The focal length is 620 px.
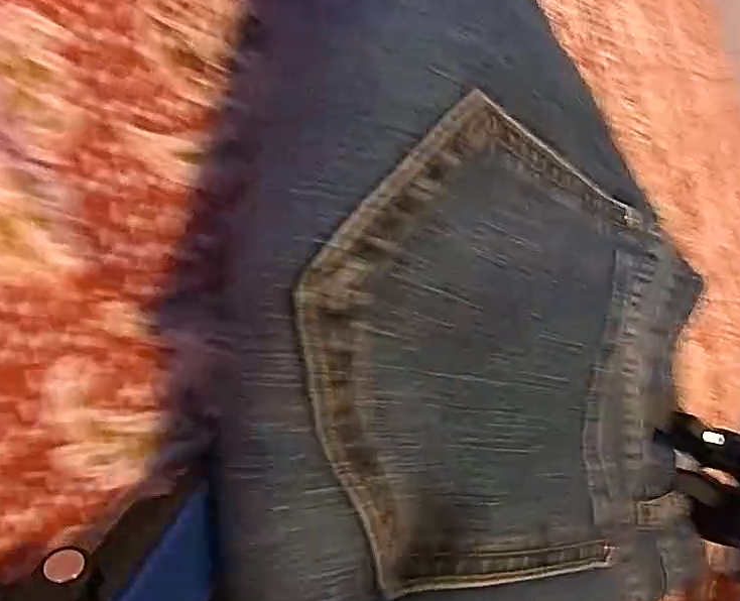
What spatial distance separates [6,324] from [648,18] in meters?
0.630

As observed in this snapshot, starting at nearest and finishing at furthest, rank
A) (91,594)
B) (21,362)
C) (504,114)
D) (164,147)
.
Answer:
(91,594)
(21,362)
(164,147)
(504,114)

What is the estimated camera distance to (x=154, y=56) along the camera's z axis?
0.118m

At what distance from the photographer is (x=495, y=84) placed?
171mm

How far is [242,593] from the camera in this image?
0.326 feet

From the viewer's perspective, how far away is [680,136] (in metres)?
0.542

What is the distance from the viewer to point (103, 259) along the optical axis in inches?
4.22

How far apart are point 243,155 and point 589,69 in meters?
0.277

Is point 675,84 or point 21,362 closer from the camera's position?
point 21,362

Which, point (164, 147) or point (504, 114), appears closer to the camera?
point (164, 147)

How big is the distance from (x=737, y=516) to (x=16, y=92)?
1.259ft

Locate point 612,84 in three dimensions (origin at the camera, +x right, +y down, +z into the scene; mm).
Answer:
(158, -145, 373)

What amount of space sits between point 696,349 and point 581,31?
0.272 m

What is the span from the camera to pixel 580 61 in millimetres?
327

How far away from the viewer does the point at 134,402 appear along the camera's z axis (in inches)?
4.28

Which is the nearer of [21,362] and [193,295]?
[21,362]

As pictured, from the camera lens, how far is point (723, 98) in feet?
3.133

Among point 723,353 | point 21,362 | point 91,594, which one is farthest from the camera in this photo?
point 723,353

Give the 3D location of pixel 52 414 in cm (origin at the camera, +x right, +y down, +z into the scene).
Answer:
(-5.6, 2.0, 9.6)

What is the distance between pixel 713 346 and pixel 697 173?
8.20 inches

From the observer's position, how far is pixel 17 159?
95 mm

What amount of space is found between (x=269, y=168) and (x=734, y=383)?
0.586 meters

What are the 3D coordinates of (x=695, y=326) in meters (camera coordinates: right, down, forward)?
(0.265, 0.024, 0.460)
